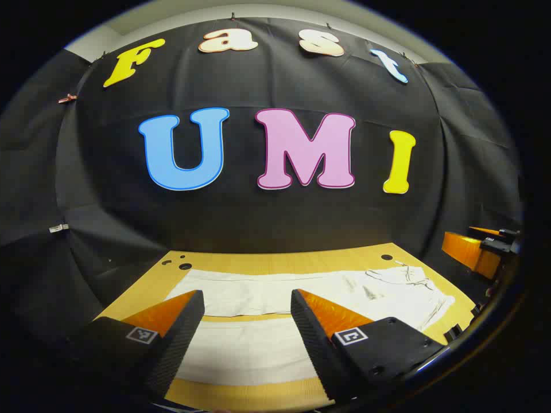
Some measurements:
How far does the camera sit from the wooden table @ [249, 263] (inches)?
28 inches, roughly.

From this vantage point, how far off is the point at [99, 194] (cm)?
The depth is 52 centimeters.

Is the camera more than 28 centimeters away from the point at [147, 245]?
Yep

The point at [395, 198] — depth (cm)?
69 centimeters from the camera.

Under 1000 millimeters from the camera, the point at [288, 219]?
Yep

